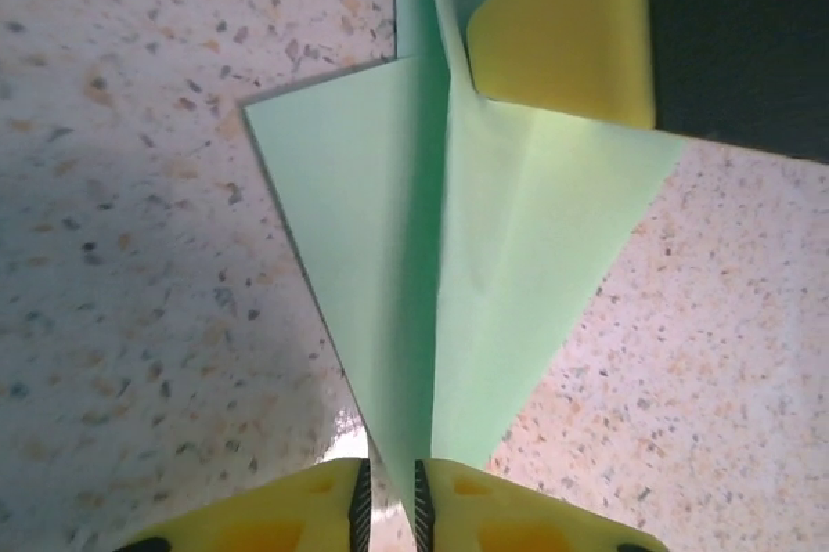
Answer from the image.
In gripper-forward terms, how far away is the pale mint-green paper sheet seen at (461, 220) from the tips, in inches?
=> 1.7
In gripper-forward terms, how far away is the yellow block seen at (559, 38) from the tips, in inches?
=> 1.0
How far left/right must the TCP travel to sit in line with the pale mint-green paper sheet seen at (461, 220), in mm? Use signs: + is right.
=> +14
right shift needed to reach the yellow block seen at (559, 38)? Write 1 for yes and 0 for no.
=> 1
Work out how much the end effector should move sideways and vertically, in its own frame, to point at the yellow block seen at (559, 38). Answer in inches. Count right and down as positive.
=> +1.0, -2.7
